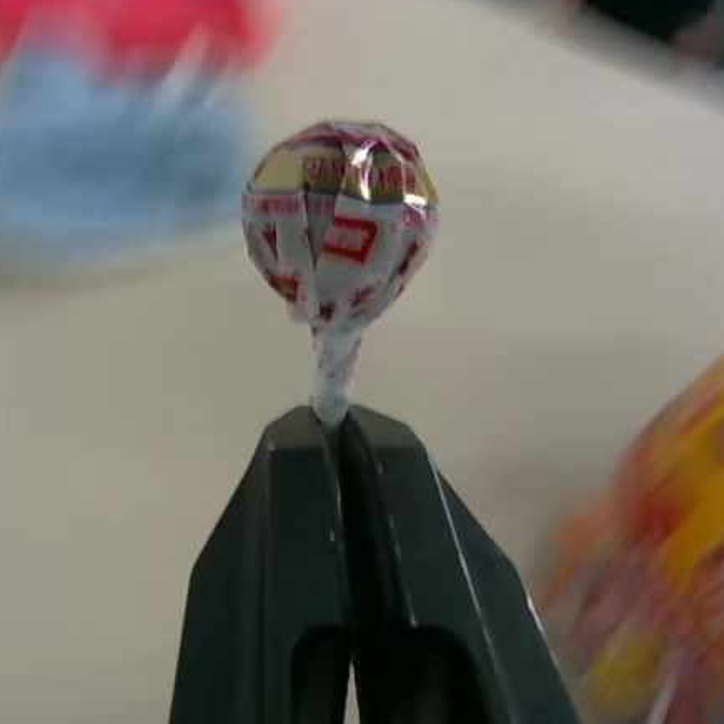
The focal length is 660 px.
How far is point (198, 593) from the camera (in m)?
0.06
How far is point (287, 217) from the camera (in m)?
0.09
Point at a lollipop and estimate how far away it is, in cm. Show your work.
Pixel: (342, 197)
Endpoints: (280, 294), (435, 229)
Apparent span = √((435 − 280)² + (294 − 229)²) = 168 px
Real span ≈ 2.3 cm
Distance = focal length × real span ÷ apparent span = 660 × 2.3 ÷ 168 = 9.0 cm
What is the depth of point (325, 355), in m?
0.09
